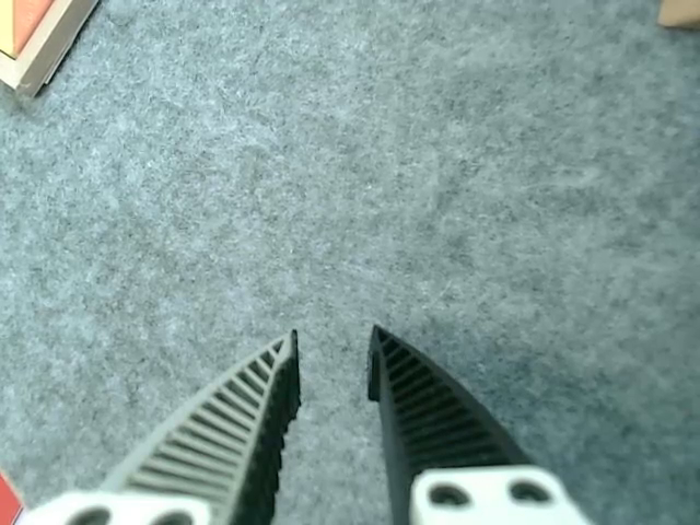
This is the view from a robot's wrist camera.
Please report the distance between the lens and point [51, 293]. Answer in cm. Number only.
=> 19.1
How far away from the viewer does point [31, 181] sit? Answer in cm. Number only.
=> 20.3
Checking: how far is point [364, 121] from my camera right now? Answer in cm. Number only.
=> 16.6
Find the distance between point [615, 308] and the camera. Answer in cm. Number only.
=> 13.4
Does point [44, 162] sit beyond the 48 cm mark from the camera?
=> no
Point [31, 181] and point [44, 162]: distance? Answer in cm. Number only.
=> 0.9
